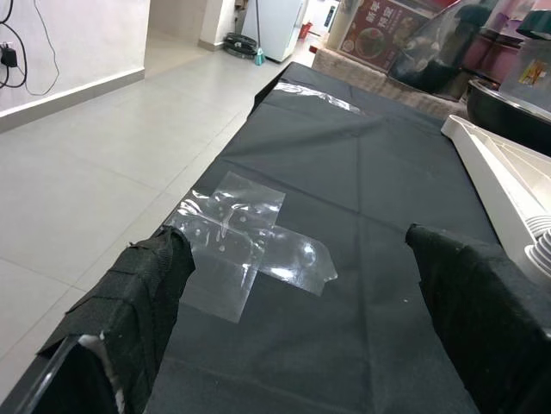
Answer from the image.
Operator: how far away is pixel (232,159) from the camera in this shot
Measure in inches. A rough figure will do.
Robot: 14 inches or so.
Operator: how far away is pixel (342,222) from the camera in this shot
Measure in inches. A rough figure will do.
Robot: 13 inches or so.
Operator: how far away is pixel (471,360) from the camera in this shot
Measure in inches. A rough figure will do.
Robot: 3 inches or so.
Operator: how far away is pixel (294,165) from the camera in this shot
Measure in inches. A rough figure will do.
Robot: 15 inches or so.
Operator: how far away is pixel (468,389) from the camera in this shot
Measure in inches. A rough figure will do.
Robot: 3 inches or so.
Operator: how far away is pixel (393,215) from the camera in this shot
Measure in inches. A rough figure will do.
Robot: 15 inches or so.
